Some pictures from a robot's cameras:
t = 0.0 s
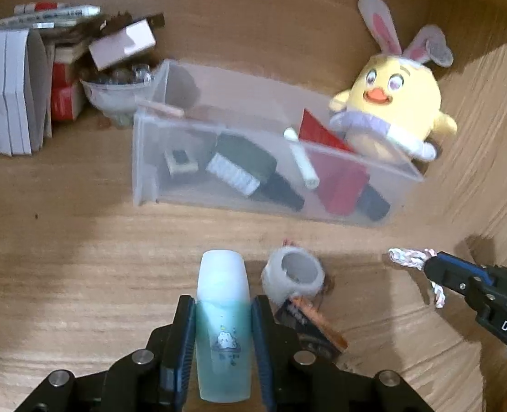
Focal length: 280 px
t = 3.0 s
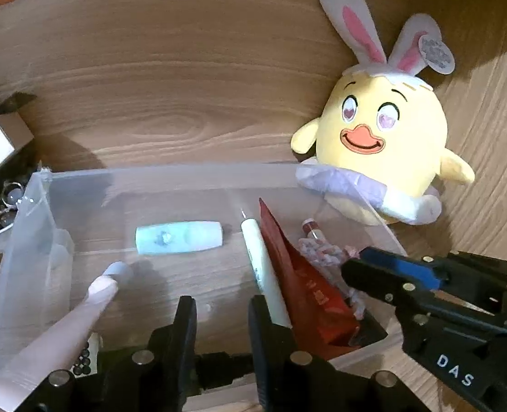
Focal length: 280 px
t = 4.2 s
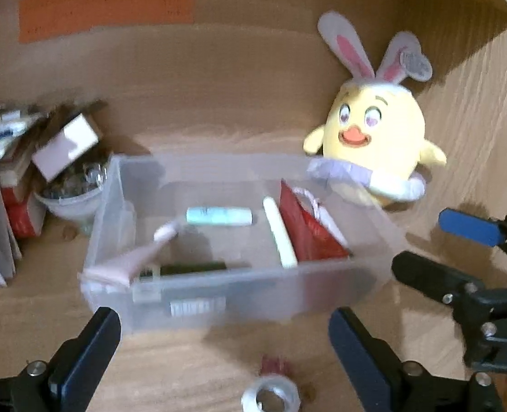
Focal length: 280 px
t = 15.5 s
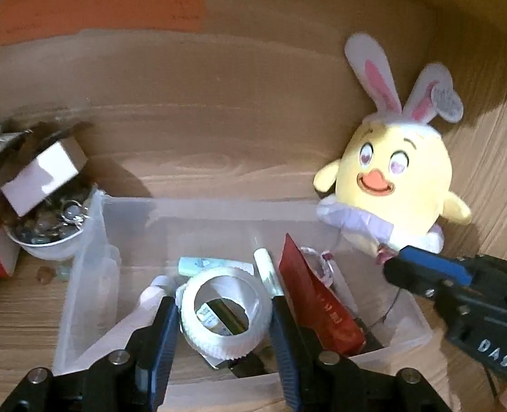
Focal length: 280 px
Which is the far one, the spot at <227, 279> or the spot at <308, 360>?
spot at <227, 279>
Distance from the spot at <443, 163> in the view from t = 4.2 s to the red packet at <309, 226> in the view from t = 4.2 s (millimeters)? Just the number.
198
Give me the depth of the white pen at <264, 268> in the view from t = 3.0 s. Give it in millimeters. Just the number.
212
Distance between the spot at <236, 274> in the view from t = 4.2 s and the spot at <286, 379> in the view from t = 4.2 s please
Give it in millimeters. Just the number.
83
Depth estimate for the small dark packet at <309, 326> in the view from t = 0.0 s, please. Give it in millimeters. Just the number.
149
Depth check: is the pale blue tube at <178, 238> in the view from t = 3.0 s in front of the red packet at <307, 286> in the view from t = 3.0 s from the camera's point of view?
no
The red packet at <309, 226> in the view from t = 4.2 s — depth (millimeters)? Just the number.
248
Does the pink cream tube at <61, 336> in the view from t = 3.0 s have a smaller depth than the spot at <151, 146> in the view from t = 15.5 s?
yes
